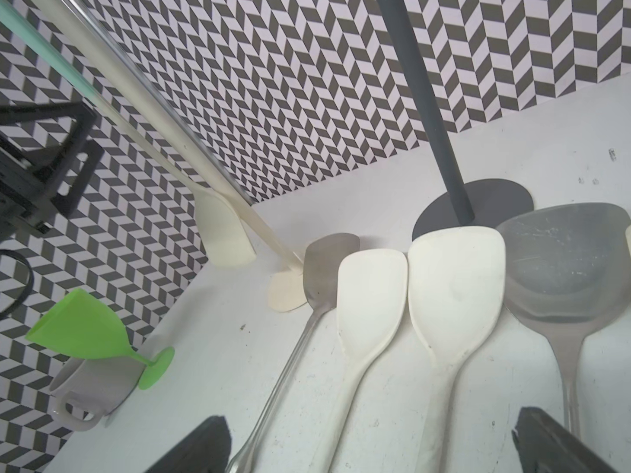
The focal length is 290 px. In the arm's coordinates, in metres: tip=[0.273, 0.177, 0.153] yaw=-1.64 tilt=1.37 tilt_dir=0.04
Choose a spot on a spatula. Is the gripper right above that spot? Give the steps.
Spatula: at (455, 257)
Going straight down, the gripper lands: below the picture
Offset right in the picture ≈ 0.050 m
Offset up in the picture ≈ 0.161 m
Picture right, in the arm's axes = (cos(yaw), sin(yaw)) = (cos(-1.64), sin(-1.64)) = (-0.069, -0.998)
Picture up, in the arm's axes = (-sin(yaw), cos(yaw)) = (0.998, -0.069)
Move = offset right · picture right + offset up · picture up = 0.050 · (-0.069, -0.998) + 0.161 · (0.998, -0.069) = (0.157, -0.061) m
New position = tip + move = (0.273, 0.177) + (0.157, -0.061) = (0.430, 0.116) m
Distance to move = √(0.157² + (-0.061)²) = 0.168 m
Lined up (within 0.02 m)? 0.168 ≥ 0.02, so no
